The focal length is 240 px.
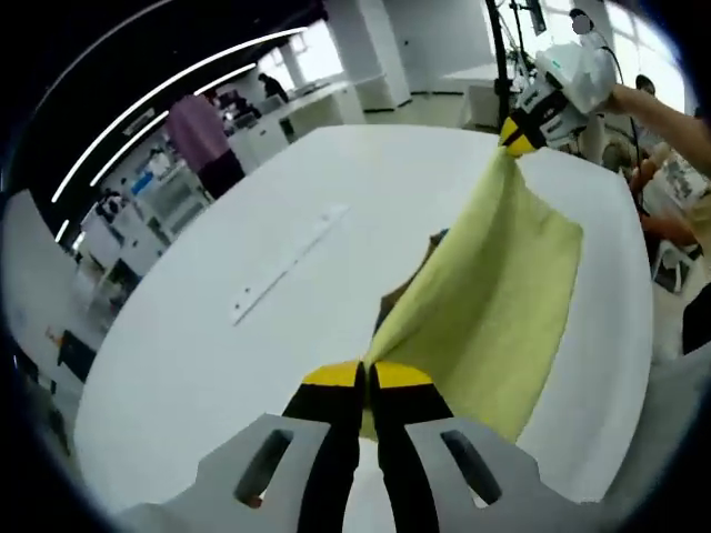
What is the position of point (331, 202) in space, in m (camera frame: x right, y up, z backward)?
(-0.070, 0.120, -0.472)

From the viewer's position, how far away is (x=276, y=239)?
443 mm

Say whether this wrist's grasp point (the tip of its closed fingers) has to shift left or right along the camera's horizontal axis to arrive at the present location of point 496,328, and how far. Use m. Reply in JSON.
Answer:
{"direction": "right", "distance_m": 0.131}

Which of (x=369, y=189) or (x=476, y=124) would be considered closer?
(x=369, y=189)

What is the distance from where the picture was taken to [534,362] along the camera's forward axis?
0.174 metres

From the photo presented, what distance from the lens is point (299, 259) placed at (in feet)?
1.261

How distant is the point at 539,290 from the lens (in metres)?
0.216

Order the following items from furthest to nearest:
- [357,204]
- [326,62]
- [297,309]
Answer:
[326,62], [357,204], [297,309]

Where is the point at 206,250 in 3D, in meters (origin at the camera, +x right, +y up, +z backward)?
(-0.417, 0.028, -0.514)

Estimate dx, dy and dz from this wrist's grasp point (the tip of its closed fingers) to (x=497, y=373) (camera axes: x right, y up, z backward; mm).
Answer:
(126, -55, -54)

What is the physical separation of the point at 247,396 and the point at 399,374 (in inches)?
10.09

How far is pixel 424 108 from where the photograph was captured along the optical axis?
333.9 cm

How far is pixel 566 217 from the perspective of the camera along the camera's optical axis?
0.929 ft

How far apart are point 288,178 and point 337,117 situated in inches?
102.59

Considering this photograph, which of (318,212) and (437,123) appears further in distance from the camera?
(437,123)

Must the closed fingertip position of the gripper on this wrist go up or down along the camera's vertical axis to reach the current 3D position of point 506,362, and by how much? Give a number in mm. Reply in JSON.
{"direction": "down", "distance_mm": 47}

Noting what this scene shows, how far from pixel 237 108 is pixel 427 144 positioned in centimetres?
479.6

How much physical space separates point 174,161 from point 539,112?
20.768 ft

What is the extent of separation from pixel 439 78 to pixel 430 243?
503.4 centimetres

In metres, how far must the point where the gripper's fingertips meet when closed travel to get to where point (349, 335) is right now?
0.152

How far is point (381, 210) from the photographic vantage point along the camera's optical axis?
0.411 metres

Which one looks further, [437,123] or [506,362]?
[437,123]

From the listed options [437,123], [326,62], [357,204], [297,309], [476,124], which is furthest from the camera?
[326,62]

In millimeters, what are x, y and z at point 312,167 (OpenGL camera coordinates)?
(-153, 272, -632)

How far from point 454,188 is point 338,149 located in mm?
431

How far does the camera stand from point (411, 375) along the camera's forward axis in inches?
3.70

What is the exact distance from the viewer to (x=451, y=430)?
0.176 feet
